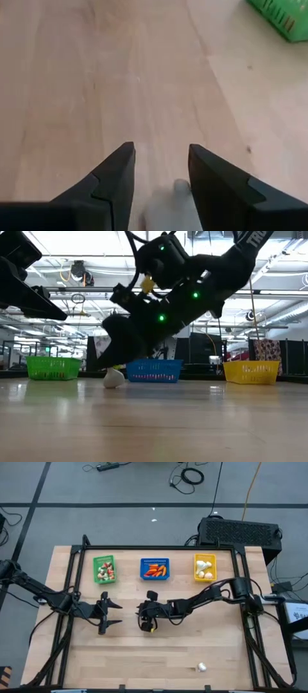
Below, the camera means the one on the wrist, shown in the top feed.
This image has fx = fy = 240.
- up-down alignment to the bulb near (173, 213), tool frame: Down: 1.6 in
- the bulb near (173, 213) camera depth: 5.1 in
